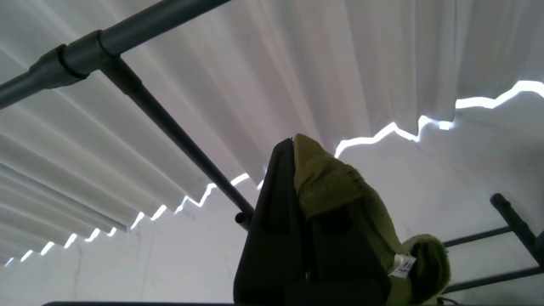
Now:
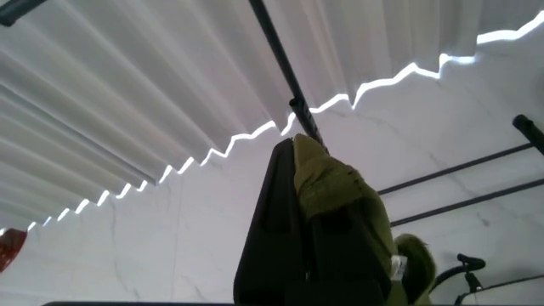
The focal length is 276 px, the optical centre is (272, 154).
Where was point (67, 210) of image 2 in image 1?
[31, 251]
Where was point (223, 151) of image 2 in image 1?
[198, 200]
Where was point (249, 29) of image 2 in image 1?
[221, 90]
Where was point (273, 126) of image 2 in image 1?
[247, 178]
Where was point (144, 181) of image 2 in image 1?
[114, 228]
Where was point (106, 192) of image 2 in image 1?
[74, 235]
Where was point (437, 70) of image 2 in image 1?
[416, 133]
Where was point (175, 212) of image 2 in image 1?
[142, 266]
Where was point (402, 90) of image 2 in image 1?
[381, 152]
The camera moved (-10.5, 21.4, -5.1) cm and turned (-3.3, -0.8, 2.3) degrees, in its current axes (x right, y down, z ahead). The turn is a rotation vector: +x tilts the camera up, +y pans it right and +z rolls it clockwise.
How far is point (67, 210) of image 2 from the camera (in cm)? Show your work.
Same point in image 1: (31, 251)
Lens distortion: small
Without the rotation = (31, 251) rotated by (3.3, 0.8, -2.3) degrees = (46, 242)
Parallax in y = 242 - 210 = 32 px
Pixels from centre = 242 - 154 = 88 px
Depth = (focal length * move down - pixels from centre * move ahead) / parallax = (276 * 21.4 - 88 * (-5.1)) / 32 = (5906.4 - (-448.8)) / 32 = 6355.2 / 32 = 198.6 cm
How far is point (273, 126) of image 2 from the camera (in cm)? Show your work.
Same point in image 1: (247, 178)
Lens distortion: small
Without the rotation = (247, 178) rotated by (3.3, 0.8, -2.3) degrees = (252, 163)
Parallax in y = 163 - 126 = 37 px
Pixels from centre = 163 - 154 = 9 px
Depth = (focal length * move down - pixels from centre * move ahead) / parallax = (276 * 21.4 - 9 * (-5.1)) / 37 = (5906.4 - (-45.9)) / 37 = 5952.3 / 37 = 160.9 cm
